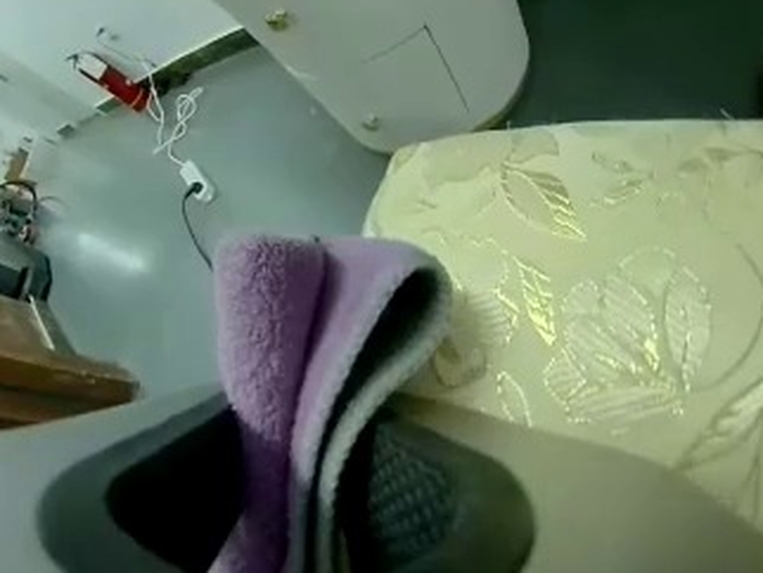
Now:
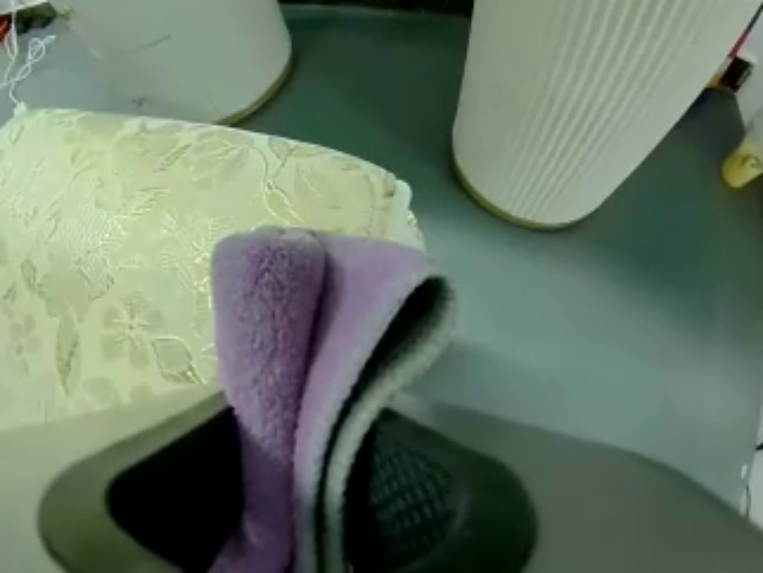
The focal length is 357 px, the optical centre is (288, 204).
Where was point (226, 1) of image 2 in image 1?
out of view
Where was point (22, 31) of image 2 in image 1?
[163, 93]
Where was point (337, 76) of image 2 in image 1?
[592, 52]
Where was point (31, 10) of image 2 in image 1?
[167, 71]
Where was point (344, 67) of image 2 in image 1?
[594, 39]
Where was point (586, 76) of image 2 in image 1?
out of view
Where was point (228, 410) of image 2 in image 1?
on the gripper
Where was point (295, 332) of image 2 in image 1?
on the gripper
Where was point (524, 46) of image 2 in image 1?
out of view
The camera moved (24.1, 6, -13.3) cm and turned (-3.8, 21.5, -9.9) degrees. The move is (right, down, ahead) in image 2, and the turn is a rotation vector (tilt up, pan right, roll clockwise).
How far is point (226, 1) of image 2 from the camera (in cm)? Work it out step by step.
Match in image 1: out of view, so can't triangulate
Estimated depth ≈ 55.5 cm
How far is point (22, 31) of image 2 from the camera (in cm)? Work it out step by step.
Match in image 1: (163, 93)
Lens distortion: too large to triangulate
Estimated depth ≈ 149.5 cm
